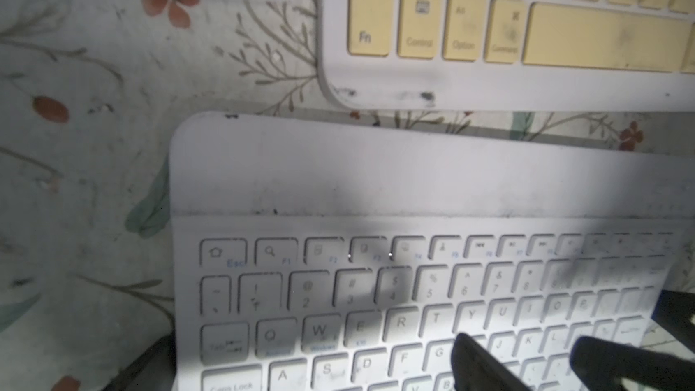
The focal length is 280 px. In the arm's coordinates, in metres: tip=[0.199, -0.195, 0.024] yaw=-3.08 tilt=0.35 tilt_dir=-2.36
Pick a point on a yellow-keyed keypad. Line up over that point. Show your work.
Yellow-keyed keypad: pixel (465, 24)
Where the gripper would land: (307, 334)
Offset right in the picture ≈ 0.054 m
Offset up in the picture ≈ 0.100 m
Picture right, in the arm's axes = (cos(yaw), sin(yaw)) = (cos(-3.08), sin(-3.08)) = (-0.998, -0.062)
Picture up, in the arm's axes = (-sin(yaw), cos(yaw)) = (0.062, -0.998)
Move = offset right · picture right + offset up · picture up = 0.054 · (-0.998, -0.062) + 0.100 · (0.062, -0.998) = (-0.048, -0.103) m
Goal = tip + move = (0.199, -0.195) + (-0.048, -0.103) = (0.151, -0.298) m
Distance to move = √((-0.048)² + (-0.103)²) = 0.114 m
Lined up to begin with (within 0.02 m)? 0.114 ≥ 0.02, so no
